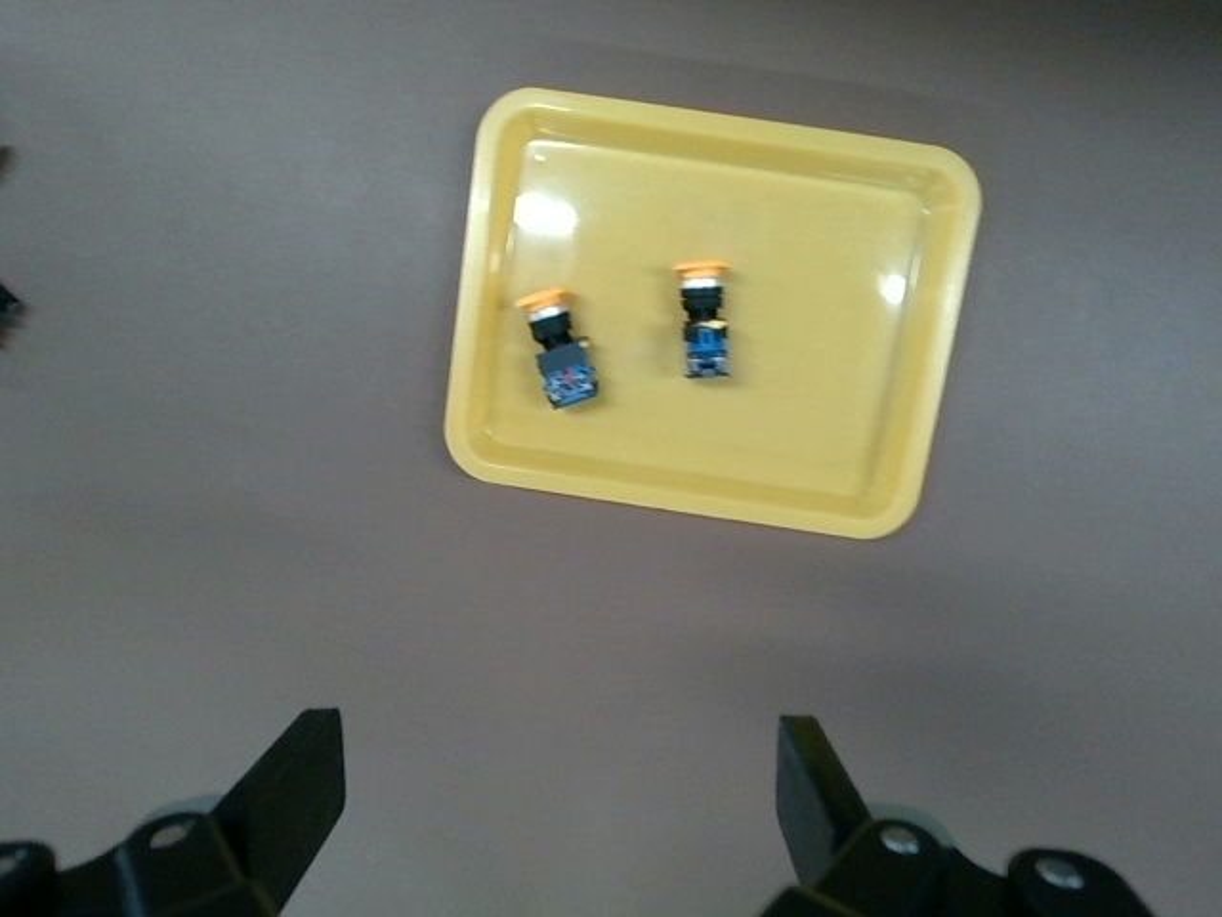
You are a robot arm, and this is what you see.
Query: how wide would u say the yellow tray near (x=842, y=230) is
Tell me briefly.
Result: The yellow tray near (x=842, y=230) is approximately 336 millimeters in width.
